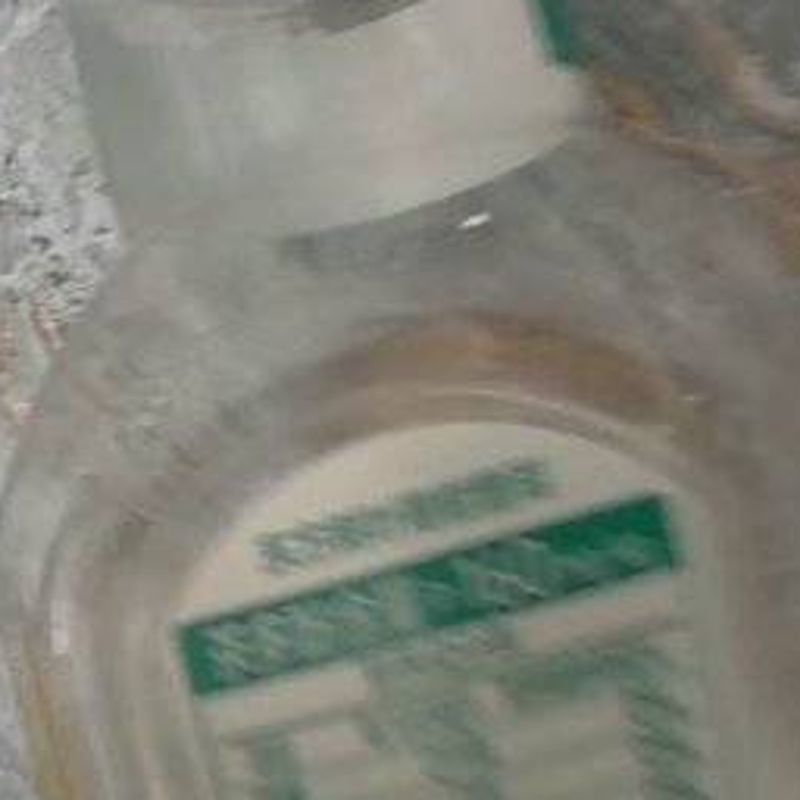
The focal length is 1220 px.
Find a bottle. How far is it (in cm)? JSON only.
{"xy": [479, 729], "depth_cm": 6.7}
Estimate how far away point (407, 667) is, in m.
0.067
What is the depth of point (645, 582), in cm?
6.7
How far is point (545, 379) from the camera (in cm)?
7.2
